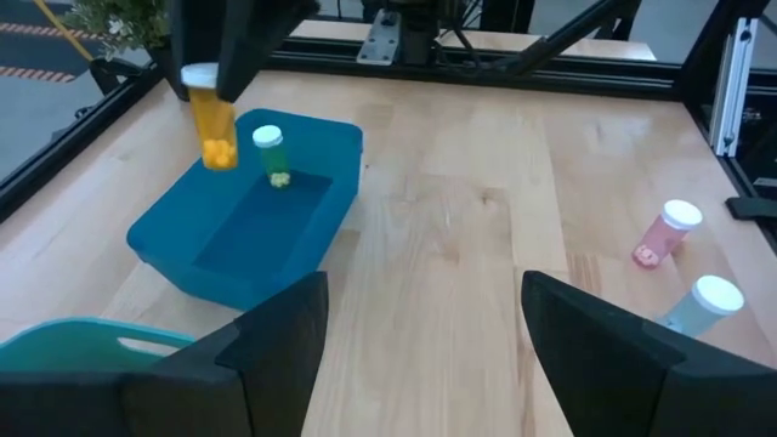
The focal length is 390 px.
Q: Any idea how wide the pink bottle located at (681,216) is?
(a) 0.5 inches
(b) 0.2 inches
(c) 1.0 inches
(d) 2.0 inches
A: c
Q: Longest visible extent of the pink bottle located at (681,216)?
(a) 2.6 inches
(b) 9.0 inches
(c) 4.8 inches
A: a
